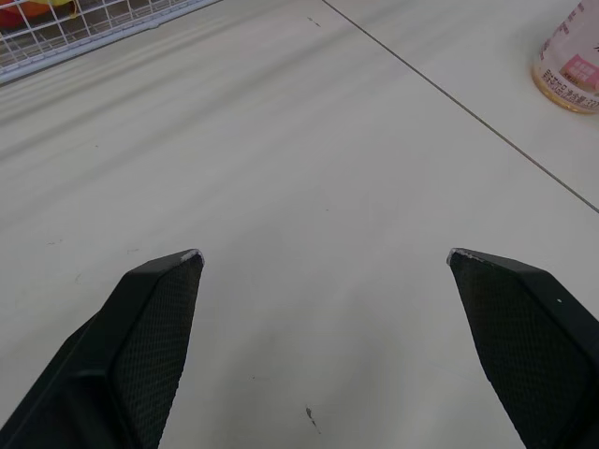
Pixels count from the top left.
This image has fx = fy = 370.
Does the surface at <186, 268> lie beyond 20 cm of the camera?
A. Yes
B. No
B.

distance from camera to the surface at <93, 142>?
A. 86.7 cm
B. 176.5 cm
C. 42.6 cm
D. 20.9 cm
D.

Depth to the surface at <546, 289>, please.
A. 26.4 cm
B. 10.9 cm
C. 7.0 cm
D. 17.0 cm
C.

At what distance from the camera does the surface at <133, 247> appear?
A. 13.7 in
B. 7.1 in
B.

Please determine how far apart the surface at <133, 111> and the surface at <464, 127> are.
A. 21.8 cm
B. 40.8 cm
A.

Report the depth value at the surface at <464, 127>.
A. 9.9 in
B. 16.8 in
A.

